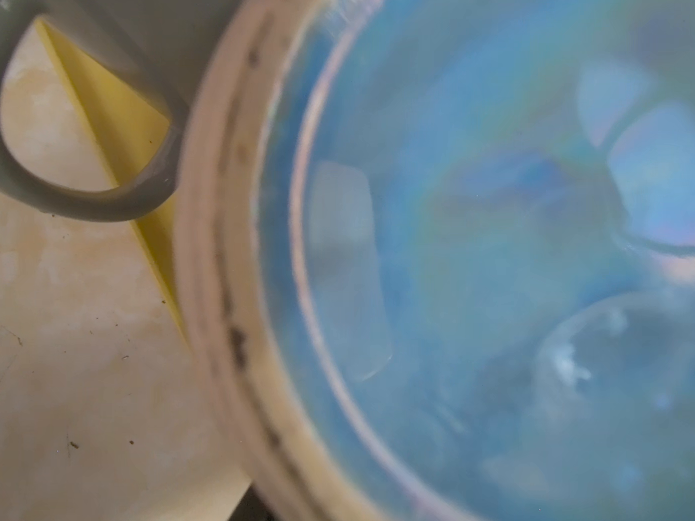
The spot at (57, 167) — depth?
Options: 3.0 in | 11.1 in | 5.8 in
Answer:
5.8 in
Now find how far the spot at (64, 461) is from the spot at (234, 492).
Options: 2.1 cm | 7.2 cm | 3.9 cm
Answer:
7.2 cm
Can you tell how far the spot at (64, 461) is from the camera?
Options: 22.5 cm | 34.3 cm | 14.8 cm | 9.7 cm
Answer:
14.8 cm
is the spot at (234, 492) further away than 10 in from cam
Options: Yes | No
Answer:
No
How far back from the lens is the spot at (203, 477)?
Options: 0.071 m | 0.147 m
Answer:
0.147 m
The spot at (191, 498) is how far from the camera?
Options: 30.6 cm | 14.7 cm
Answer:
14.7 cm
